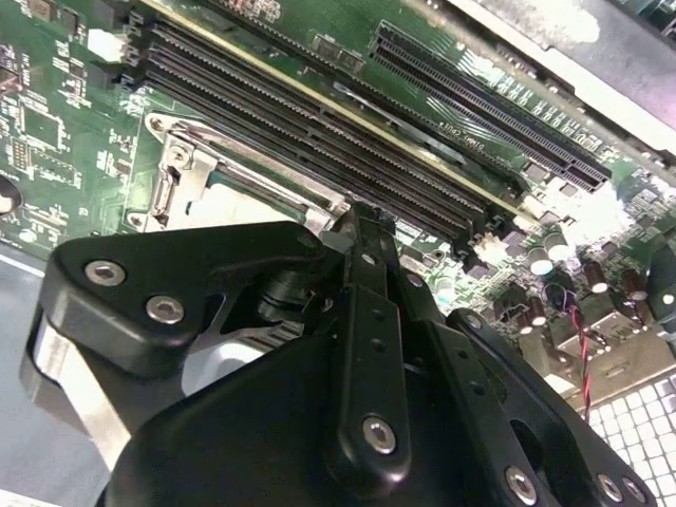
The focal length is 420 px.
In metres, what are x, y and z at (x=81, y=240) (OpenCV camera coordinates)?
(-0.045, -0.002, 0.073)

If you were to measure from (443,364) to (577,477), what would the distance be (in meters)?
0.032

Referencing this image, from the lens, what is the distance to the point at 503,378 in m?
0.102

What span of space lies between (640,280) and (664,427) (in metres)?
0.055

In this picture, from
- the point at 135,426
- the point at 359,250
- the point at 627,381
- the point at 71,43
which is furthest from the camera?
the point at 627,381

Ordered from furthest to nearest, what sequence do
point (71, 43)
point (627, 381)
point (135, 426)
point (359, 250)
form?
1. point (627, 381)
2. point (71, 43)
3. point (359, 250)
4. point (135, 426)

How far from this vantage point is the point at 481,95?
12.6cm

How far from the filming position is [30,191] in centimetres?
19.6

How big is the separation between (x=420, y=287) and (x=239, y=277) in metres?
0.054

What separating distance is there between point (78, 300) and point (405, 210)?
0.402 ft

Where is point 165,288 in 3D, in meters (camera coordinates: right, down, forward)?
(-0.030, 0.007, 0.074)

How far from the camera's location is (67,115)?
0.541 feet

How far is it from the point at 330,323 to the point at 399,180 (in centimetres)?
7.9

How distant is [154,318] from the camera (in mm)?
67

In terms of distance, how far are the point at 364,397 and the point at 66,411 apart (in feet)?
0.183

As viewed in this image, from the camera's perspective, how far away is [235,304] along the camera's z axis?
0.341ft

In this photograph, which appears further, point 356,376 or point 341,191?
point 341,191

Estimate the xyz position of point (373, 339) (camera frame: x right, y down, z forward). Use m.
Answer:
(0.007, 0.017, 0.083)

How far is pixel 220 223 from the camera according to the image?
7.09 inches

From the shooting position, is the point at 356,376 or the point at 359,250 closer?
the point at 356,376

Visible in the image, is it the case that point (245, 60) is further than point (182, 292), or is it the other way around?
point (245, 60)

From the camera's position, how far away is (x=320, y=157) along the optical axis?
0.157m

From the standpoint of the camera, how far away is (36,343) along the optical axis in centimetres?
7.3
